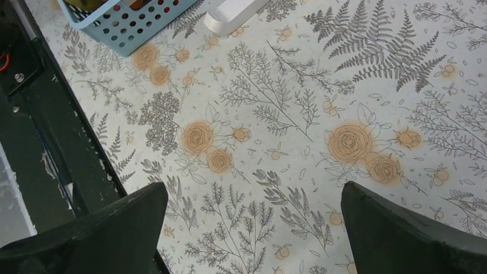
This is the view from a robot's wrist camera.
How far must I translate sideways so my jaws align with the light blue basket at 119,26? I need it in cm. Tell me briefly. Maybe 16.4 centimeters to the left.
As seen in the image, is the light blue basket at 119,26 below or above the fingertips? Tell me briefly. The light blue basket at 119,26 appears above the fingertips in the image.
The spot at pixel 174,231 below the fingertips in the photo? Yes.
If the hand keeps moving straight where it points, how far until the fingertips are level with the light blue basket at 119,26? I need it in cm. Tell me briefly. About 27.4 centimeters along the axis.
